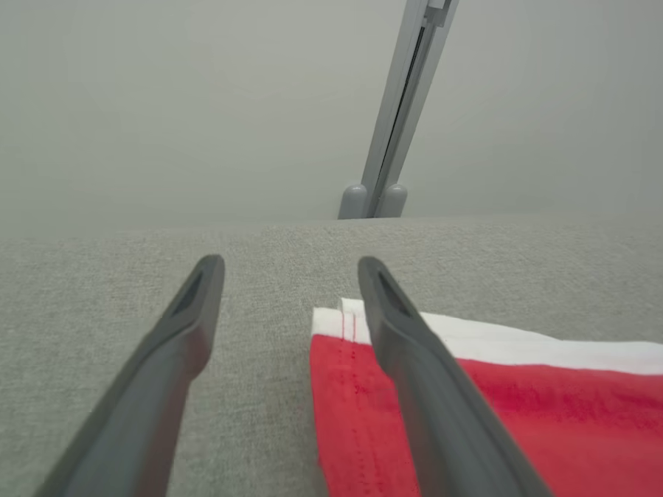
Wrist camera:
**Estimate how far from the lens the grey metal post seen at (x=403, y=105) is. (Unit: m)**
0.517

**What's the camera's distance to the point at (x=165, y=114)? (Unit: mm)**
424

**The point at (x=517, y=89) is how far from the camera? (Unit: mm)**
540

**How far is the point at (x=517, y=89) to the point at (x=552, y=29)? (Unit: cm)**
8.4

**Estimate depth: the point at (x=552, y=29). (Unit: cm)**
49.5

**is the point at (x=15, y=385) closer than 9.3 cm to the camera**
no

